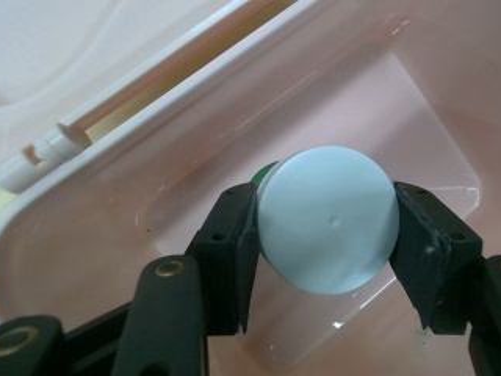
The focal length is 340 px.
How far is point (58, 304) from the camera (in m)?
0.107
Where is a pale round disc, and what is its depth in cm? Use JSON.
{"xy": [326, 210], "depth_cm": 9.2}
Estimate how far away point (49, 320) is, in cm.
5.7
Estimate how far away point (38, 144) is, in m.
0.082
